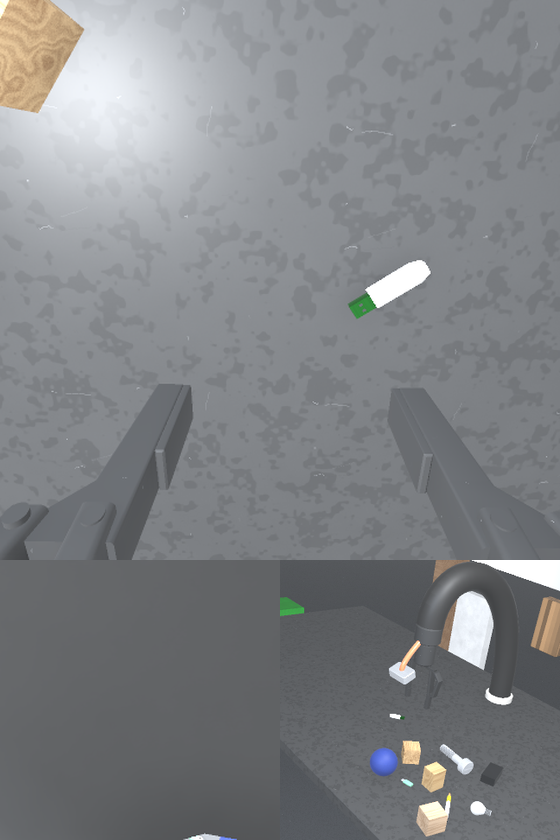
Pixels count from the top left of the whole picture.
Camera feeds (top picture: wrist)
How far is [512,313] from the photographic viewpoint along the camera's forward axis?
0.639 ft

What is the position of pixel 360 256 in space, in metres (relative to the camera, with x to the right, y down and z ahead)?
(0.042, -0.012, 0.182)

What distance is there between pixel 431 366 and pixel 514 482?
113 millimetres

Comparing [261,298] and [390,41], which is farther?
[261,298]

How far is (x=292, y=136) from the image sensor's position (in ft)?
0.533

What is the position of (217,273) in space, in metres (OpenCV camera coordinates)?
(-0.032, -0.003, 0.183)

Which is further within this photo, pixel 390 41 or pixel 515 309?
pixel 515 309

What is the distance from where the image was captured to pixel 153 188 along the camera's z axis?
16.9 centimetres

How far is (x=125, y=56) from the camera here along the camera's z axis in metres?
0.151

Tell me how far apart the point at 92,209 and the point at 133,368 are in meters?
0.089

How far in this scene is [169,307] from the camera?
18.8 cm

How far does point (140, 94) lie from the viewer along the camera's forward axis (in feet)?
0.510

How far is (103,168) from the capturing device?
0.542ft

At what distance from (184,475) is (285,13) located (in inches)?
10.10

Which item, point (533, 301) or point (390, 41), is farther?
point (533, 301)

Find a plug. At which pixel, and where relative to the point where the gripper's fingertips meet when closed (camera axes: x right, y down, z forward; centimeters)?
(390, 287), offset (5.2, -3.7, 5.9)

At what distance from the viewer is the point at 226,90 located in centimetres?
15.6

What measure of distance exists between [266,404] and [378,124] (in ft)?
0.531
